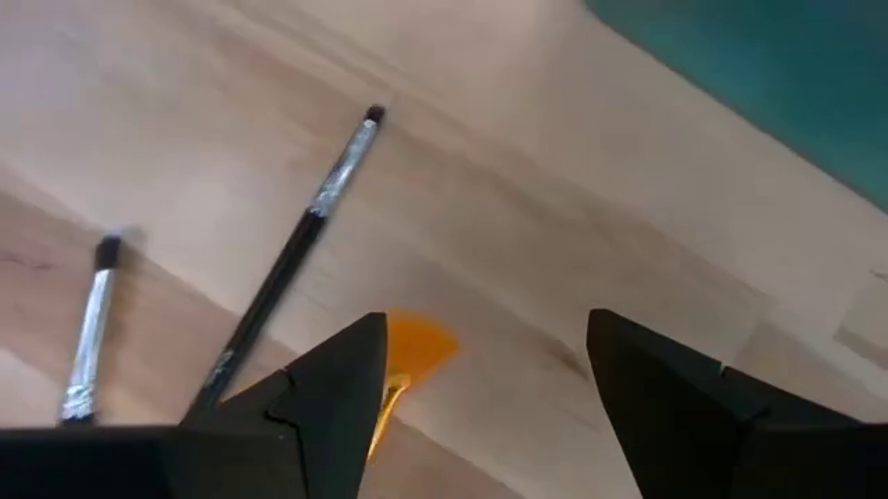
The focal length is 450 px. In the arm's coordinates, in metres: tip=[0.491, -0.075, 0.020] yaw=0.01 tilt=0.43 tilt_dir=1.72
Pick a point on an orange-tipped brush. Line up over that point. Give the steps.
Orange-tipped brush: pixel (423, 345)
Spot straight below the gripper: (494, 318)
Error right in the image ≈ -0.020 m
Error up in the image ≈ -0.008 m
Image right, in the arm's axes = (cos(yaw), sin(yaw)) = (cos(0.01), sin(0.01)) = (1.000, 0.010)
Image up, in the arm's axes = (-sin(yaw), cos(yaw)) = (-0.010, 1.000)
Move = error right × image right + error up × image up = -0.020 × (1.000, 0.010) + (-0.008) × (-0.010, 1.000) = (-0.020, -0.008) m
Target = tip + move = (0.491, -0.075) + (-0.020, -0.008) = (0.471, -0.083) m
Distance to move = √((-0.020)² + (-0.008)²) = 0.022 m
Lined up to begin with (within 0.02 m)? 0.022 ≥ 0.02, so no
